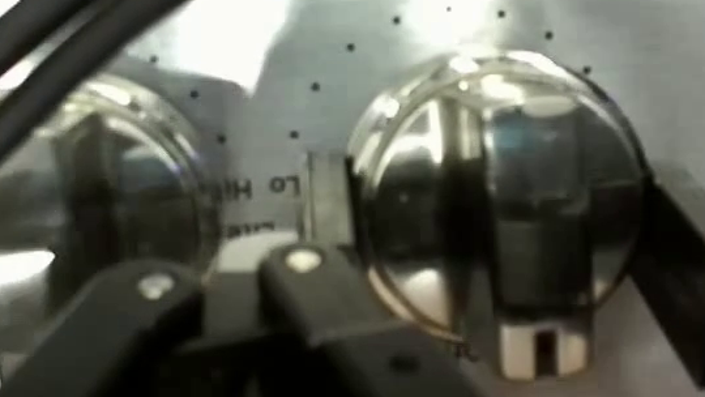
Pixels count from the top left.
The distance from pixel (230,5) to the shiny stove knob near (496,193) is 59 mm.
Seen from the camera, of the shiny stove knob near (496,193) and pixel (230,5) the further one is pixel (230,5).
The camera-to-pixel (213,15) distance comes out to 166 mm.
